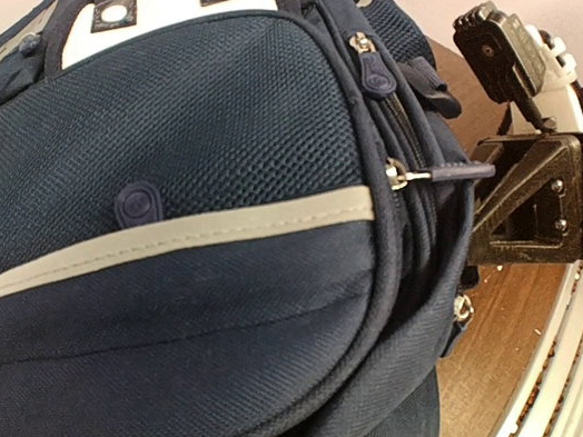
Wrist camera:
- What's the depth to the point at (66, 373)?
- Around 75 mm.
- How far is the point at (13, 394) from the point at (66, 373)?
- Around 19 mm.
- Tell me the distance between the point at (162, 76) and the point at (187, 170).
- Around 38 mm.
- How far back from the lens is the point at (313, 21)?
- Around 157 mm.
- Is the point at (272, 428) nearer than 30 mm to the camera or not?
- Nope.
